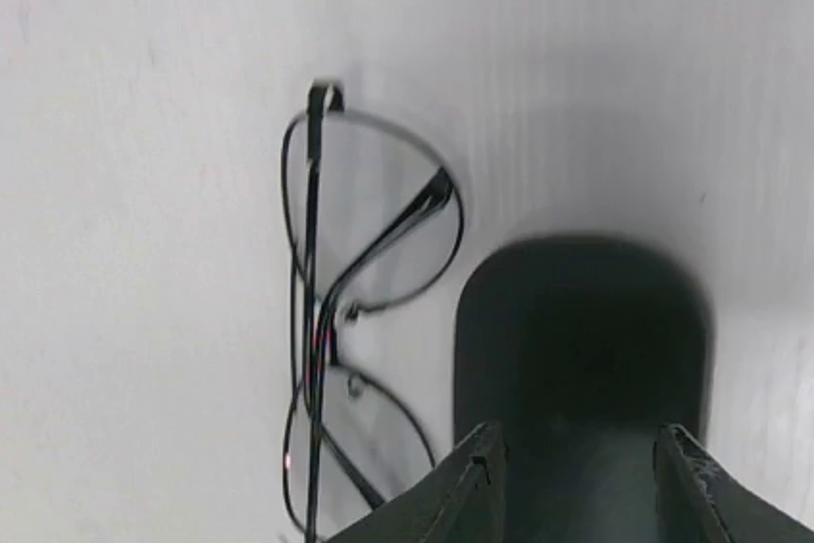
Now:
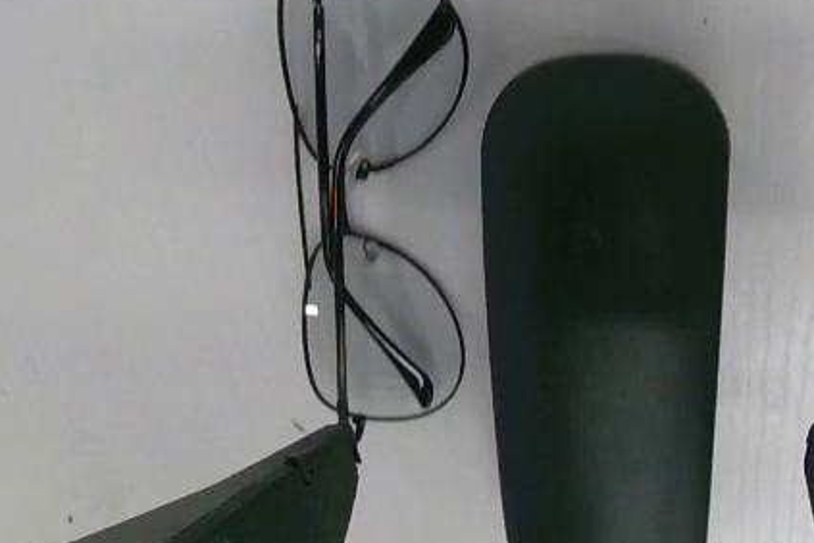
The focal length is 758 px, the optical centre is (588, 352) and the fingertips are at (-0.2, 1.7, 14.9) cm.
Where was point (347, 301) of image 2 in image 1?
[323, 437]
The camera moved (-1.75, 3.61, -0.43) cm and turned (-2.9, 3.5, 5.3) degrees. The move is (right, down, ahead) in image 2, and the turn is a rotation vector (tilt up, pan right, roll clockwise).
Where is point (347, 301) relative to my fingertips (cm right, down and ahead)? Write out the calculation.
Match in image 1: (323, 437)
Lens distortion: small
Corrected for the turn = (323, 437) rotated by (2.9, -3.5, -5.3) degrees = (279, 427)
Shift in y = 427 - 301 = 126 px
Pixels from centre = 427 - 352 = 75 px
Depth = (focal length * move down - pixels from centre * move ahead) / shift = (758 * 3.61 - 75 * (-0.43)) / 126 = (2736.38 - (-32.25)) / 126 = 2768.63 / 126 = 22.0 cm
Right of the camera = (x - centre x) * depth / focal length = (347 - 588) * 22.0 / 758 = -7.0 cm
Down from the camera = (y - centre y) * depth / focal length = (301 - 352) * 22.0 / 758 = -1.5 cm
Offset = (right, down, depth) - fingertips = (-7.0, -1.5, 22.0) - (-0.2, 1.7, 14.9) = (-6.8, -3.2, 7.1) cm
If I closed now, would that point be between the fingertips? no
